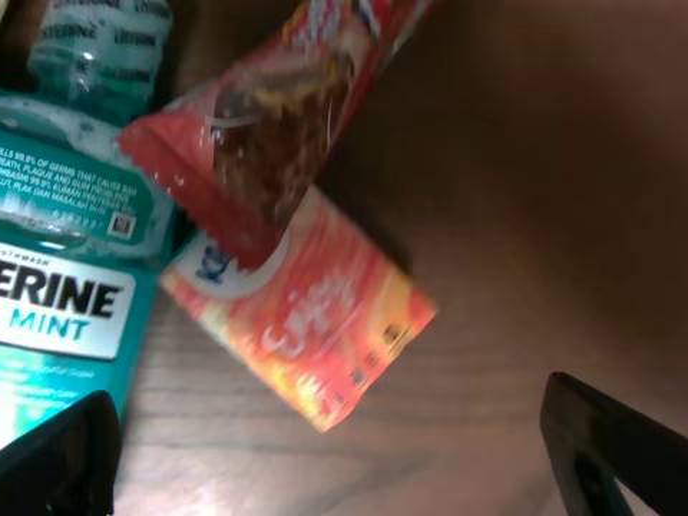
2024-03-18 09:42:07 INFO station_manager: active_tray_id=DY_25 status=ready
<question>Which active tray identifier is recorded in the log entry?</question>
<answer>The identifier is DY_25.</answer>
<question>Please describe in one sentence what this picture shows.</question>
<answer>The picture shows a teal bottle of mouthwash, a snack in a shiny red wrapper and an orange patterned packet lying on a brown surface, with two dark gripper fingers at the lower edges.</answer>
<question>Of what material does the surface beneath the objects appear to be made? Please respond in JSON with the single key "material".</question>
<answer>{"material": "wood"}</answer>
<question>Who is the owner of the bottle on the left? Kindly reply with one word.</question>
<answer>Unknown</answer>
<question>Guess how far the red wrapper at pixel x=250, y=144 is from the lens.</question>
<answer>125 mm</answer>
